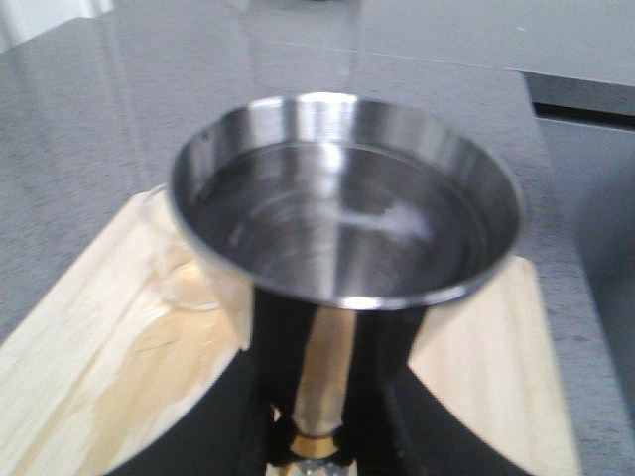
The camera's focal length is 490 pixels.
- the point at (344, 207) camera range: 4.3 inches
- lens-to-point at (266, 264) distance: 4.1 inches
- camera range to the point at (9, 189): 15.1 inches
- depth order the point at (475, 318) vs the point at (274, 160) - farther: the point at (475, 318)
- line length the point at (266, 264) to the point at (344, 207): 0.8 inches
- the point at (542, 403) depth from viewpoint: 9.7 inches
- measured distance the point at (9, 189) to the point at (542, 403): 15.5 inches
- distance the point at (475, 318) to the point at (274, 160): 8.7 inches
